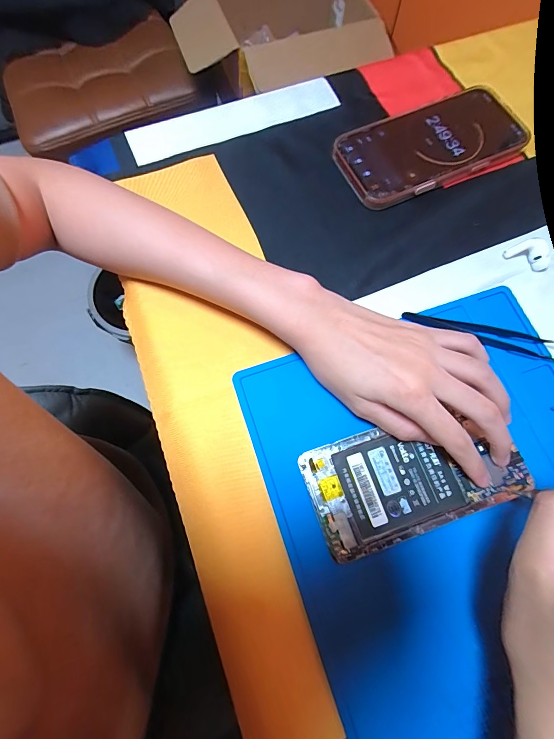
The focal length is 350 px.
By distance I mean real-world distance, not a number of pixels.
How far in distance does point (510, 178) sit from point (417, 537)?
0.320 m

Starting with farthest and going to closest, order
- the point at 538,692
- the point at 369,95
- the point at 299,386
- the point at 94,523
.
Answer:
the point at 369,95 > the point at 94,523 > the point at 299,386 > the point at 538,692

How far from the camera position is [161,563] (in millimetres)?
366

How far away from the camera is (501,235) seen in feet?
0.971

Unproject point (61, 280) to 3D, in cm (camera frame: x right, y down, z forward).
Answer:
(-69.3, -28.8, 112.5)

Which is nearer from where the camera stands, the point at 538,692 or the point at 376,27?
the point at 538,692

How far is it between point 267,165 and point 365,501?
29.6 centimetres

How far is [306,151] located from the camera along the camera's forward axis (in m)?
0.330

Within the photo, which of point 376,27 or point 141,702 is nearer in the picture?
point 141,702

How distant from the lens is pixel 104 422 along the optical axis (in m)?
0.543

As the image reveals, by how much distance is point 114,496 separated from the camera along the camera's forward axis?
29.4 cm

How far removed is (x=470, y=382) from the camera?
0.696 ft

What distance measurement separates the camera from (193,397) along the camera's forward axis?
0.856 ft

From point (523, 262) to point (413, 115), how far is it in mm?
171

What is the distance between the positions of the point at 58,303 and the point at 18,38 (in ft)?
2.187

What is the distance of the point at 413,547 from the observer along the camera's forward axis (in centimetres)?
22.1

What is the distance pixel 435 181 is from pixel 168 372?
0.277 metres

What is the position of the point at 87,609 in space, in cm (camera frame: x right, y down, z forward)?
(-15.8, 19.9, 29.1)

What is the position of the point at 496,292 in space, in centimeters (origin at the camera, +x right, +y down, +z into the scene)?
(17.3, -6.0, 27.7)

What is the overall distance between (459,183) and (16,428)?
387 millimetres

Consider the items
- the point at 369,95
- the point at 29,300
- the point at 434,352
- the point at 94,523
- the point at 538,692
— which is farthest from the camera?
the point at 29,300

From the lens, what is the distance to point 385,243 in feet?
0.960

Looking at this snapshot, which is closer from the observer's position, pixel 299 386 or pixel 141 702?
pixel 299 386
